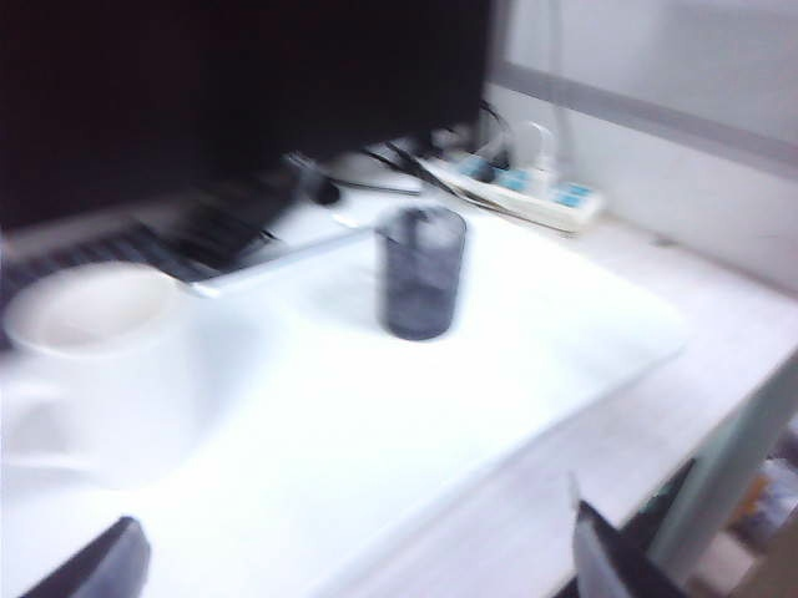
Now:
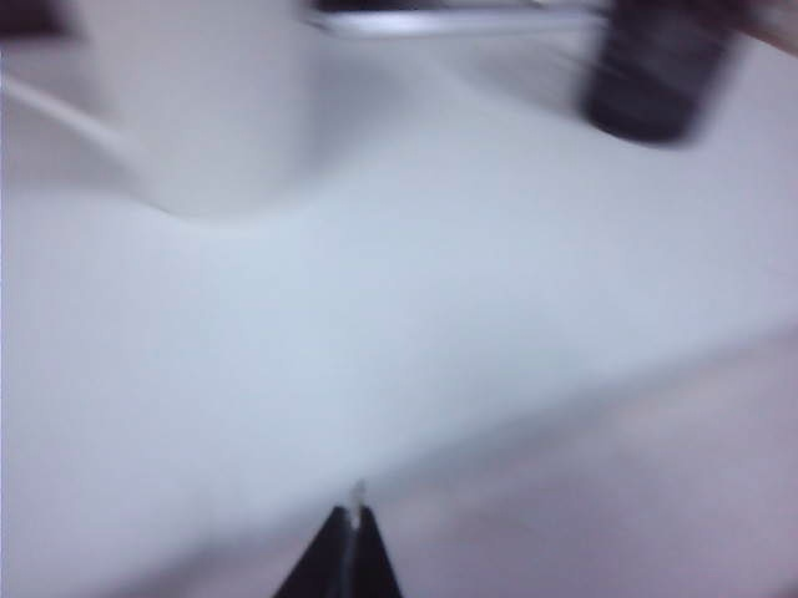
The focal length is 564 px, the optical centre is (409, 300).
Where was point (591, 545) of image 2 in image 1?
out of view
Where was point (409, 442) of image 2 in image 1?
out of view
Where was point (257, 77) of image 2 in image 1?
[168, 416]
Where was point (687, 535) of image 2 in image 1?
out of view
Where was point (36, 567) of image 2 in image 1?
out of view
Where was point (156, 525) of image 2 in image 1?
out of view
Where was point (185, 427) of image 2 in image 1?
out of view
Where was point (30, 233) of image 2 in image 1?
[30, 532]
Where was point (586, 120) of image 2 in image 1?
[384, 335]
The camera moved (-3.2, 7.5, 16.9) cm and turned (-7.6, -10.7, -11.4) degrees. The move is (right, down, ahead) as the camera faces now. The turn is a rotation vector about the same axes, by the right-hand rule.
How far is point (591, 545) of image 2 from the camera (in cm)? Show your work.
Match in image 1: out of view, so can't triangulate
Estimated depth ≈ 15.0 cm
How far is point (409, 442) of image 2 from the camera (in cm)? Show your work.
Match in image 1: out of view, so can't triangulate
Estimated depth ≈ 16.7 cm
